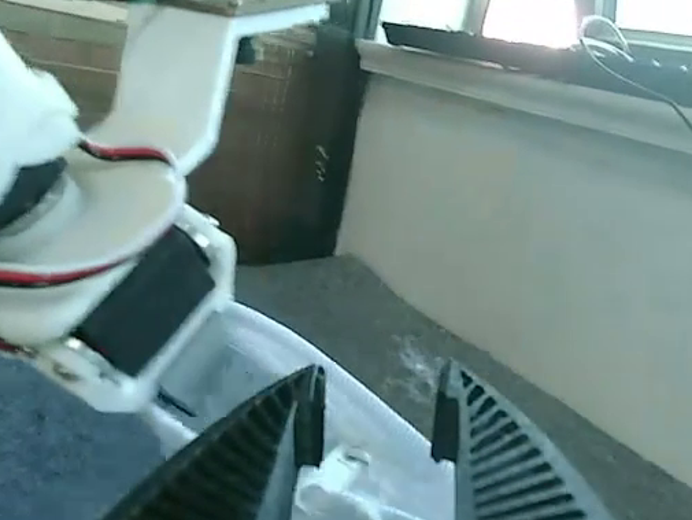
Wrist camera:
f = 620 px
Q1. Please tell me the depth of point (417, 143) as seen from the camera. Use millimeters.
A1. 694

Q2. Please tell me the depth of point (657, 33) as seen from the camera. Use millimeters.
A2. 817

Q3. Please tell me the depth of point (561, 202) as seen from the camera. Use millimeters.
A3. 537

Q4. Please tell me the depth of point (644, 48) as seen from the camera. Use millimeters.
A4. 835

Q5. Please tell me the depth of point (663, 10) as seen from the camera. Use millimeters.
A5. 812

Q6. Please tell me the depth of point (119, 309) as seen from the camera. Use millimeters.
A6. 135

